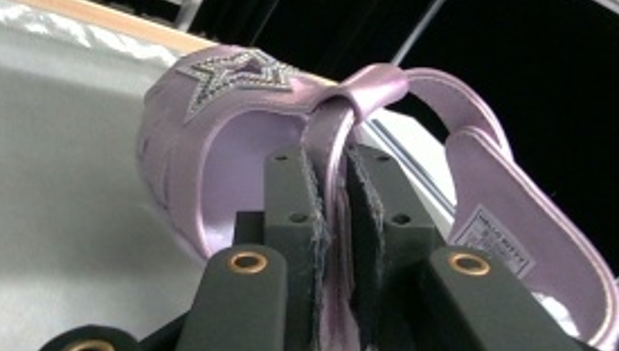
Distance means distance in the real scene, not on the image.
how far between the spot at [142, 212] and the spot at [268, 291]
0.153 m
please estimate depth for the spot at [5, 309]
0.141 m
Depth to the spot at [268, 291], please.
0.066 m
In this picture, how far from the camera is the spot at [374, 50]?
1.633 m
How far is the spot at [309, 210] from the spot at [374, 50]?
1.619 m
What's the camera depth reading for the spot at [142, 212]?
0.204 m
For this image, determine the depth of the spot at [309, 210].
0.086 m
